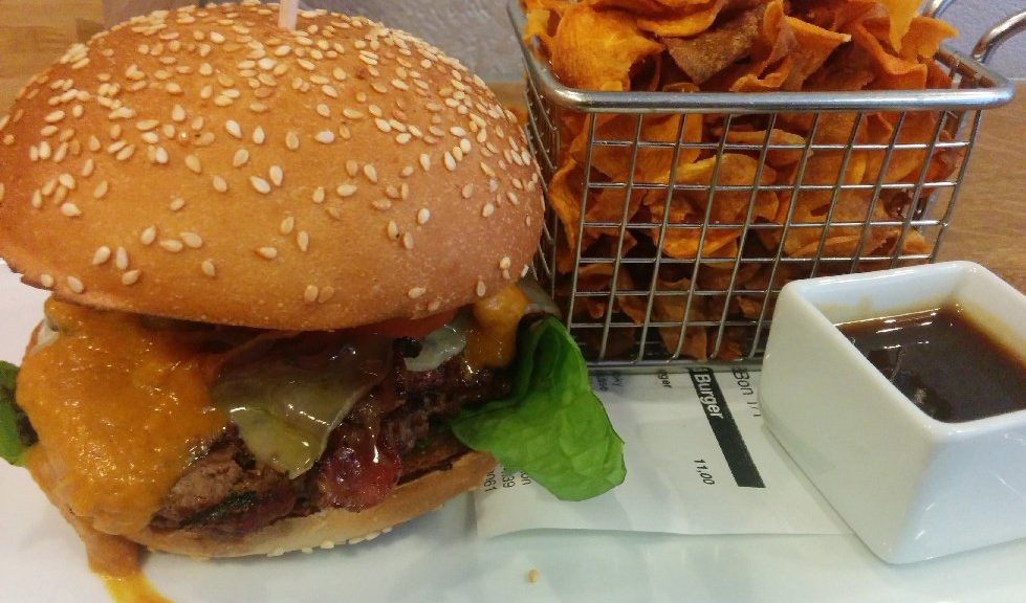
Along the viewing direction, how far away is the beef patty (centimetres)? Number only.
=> 23
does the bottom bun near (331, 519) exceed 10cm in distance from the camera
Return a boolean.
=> True
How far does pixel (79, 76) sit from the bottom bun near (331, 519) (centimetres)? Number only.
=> 10
